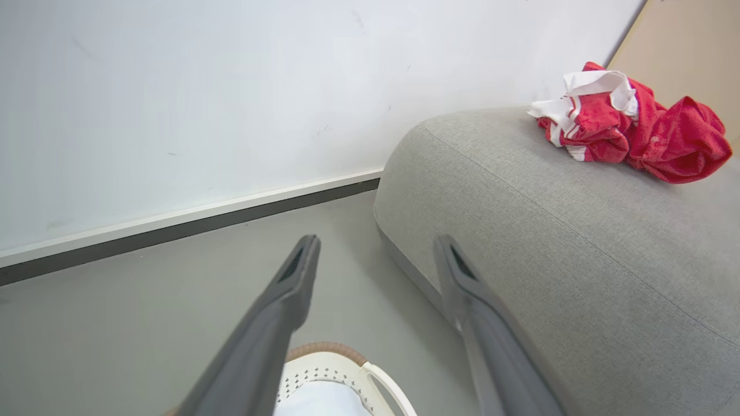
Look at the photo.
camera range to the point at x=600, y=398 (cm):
31.8
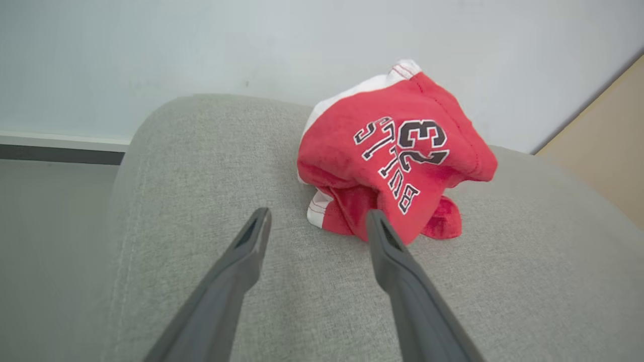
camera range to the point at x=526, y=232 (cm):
24.3
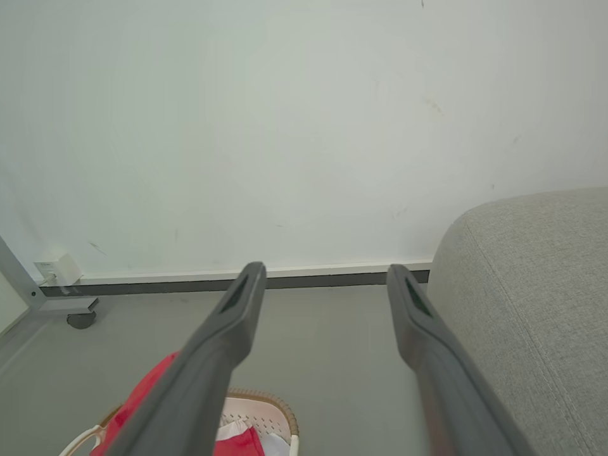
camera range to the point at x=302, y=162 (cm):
67.4
